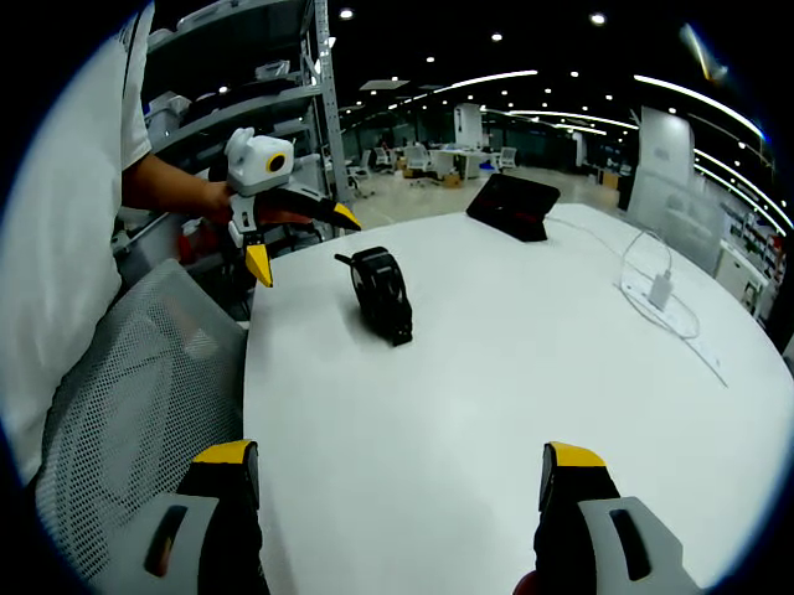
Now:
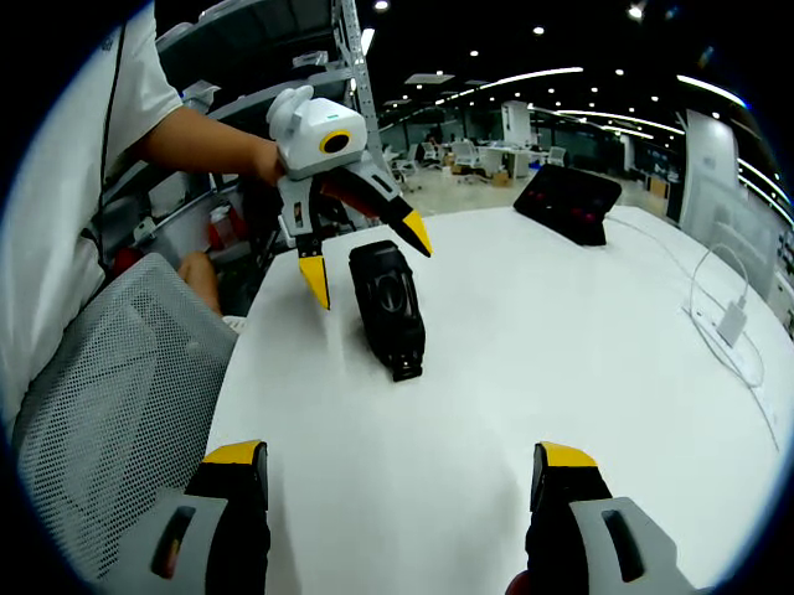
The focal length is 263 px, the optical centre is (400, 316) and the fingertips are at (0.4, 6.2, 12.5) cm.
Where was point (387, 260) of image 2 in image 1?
[384, 261]
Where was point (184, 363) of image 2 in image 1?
[205, 356]
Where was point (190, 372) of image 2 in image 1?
[211, 364]
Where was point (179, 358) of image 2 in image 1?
[200, 352]
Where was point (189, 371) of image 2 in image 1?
[210, 363]
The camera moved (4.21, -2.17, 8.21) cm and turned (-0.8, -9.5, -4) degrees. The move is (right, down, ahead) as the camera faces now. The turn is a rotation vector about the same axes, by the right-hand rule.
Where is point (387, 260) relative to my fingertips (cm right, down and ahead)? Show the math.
Match in image 1: (384, 261)
Lens distortion: small
Corrected for the turn = (384, 261) rotated by (0.8, 9.5, 4) degrees = (432, 257)
Disparity in x = 432 - 387 = 45 px
Pixels from centre = 432 - 400 = 32 px
Depth = (focal length * move right - pixels from centre * move ahead) / disparity = (263 * 4.21 - 32 * 8.21) / 45 = (1107.23 - 262.72) / 45 = 844.51 / 45 = 18.8 cm
Right of the camera = (x - centre x) * depth / focal length = (387 - 400) * 18.8 / 263 = -0.9 cm
Down from the camera = (y - centre y) * depth / focal length = (260 - 316) * 18.8 / 263 = -4.0 cm
From the fingertips = (right, down, depth) - fingertips = (-0.9, -4.0, 18.8) - (0.4, 6.2, 12.5) = (-1.3, -10.2, 6.3) cm
Between the fingers? no
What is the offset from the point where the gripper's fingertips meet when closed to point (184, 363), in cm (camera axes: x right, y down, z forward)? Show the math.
Match in image 1: (205, 356)
Lens distortion: too large to triangulate
Depth ≈ 21.4 cm
Right of the camera ≈ -23.8 cm
Down from the camera ≈ 5.2 cm
From the fingertips = (right, down, depth) - fingertips = (-23.8, 5.2, 21.4) - (0.4, 6.2, 12.5) = (-24.2, -1.0, 8.9) cm
Between the fingers? no
